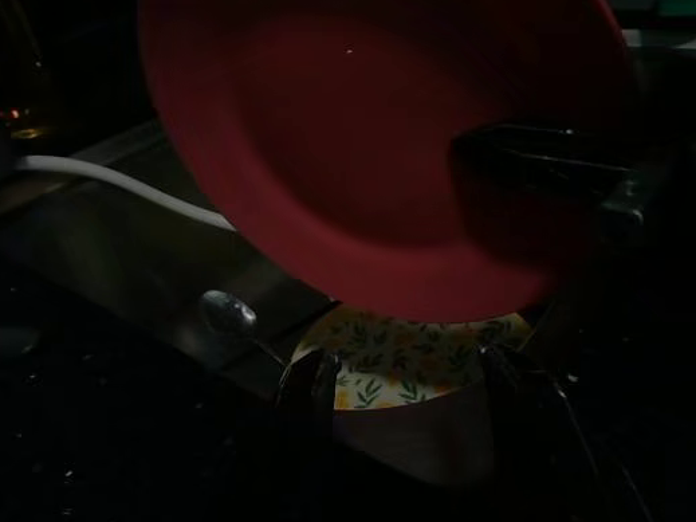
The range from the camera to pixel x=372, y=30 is 0.21 metres.
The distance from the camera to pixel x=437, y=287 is 0.26 metres.
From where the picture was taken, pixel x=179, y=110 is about 0.25 metres away.
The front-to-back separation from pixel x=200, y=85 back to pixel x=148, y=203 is 0.19 metres.
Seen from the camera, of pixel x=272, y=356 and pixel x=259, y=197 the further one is pixel x=272, y=356.
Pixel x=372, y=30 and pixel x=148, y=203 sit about 0.29 metres from each other.
